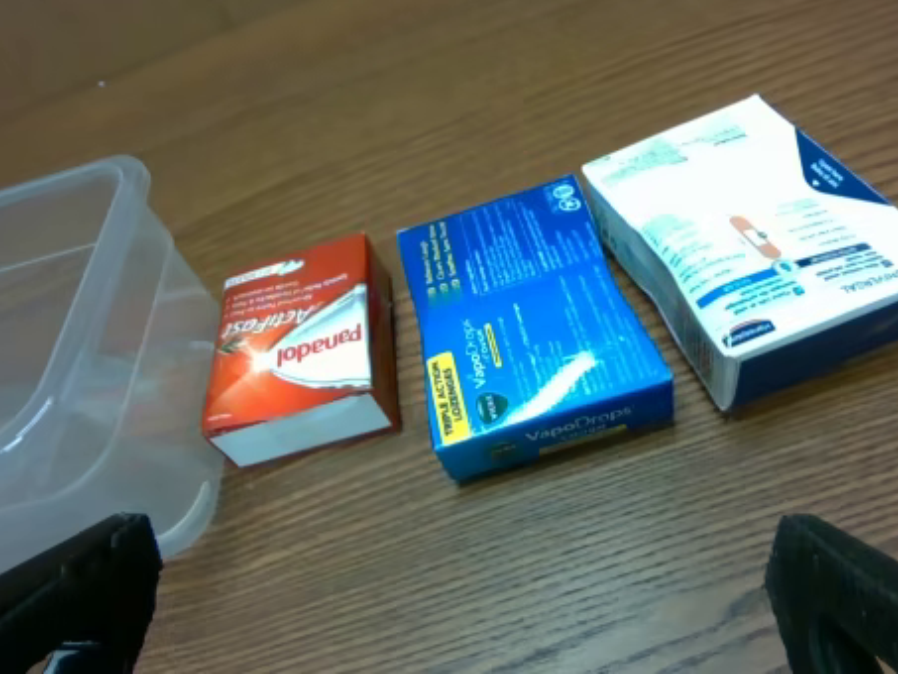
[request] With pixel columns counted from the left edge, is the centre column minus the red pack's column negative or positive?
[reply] positive
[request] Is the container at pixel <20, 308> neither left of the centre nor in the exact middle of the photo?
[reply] no
